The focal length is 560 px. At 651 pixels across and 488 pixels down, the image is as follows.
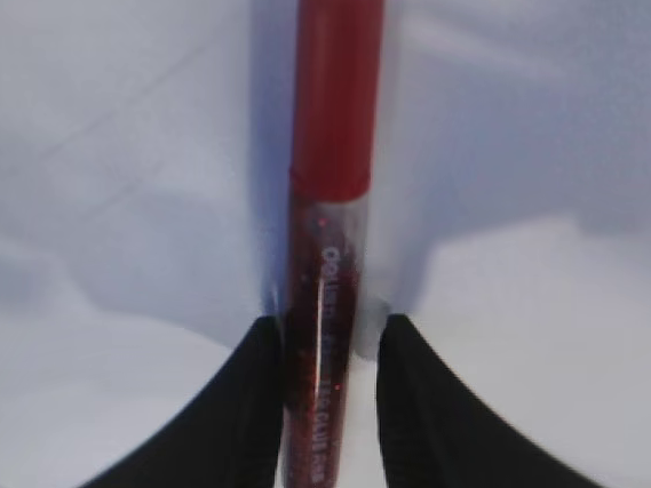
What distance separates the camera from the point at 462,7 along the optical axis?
0.282 feet

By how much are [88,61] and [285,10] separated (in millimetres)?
34

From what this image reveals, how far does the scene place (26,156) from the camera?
0.338ft

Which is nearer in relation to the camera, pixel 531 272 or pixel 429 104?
pixel 429 104

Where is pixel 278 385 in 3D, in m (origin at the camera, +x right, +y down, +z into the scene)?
(-0.009, 0.027, 0.111)

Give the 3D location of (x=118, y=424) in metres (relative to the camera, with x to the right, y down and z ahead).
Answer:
(-0.053, 0.046, 0.147)

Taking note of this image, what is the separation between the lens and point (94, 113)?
0.321ft

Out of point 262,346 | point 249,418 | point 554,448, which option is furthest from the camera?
point 554,448

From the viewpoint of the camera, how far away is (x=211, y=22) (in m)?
0.088

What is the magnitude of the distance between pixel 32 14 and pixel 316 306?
68 mm

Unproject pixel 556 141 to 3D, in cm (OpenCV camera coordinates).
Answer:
(4.1, -1.8, 9.8)

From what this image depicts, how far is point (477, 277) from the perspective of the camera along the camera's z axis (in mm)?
116

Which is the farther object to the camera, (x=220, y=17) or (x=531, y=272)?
(x=531, y=272)

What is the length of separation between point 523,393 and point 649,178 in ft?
0.197

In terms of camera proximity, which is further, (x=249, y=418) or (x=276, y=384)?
(x=276, y=384)

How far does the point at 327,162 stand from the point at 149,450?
4.9 cm

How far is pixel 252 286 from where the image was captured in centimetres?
11.9

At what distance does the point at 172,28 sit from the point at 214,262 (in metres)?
0.047

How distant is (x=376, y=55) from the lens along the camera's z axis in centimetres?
8.6

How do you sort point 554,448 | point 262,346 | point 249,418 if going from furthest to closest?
point 554,448
point 262,346
point 249,418

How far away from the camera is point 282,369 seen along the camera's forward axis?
0.385ft

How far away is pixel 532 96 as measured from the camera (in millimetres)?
94

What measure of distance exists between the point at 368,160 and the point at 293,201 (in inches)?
0.60
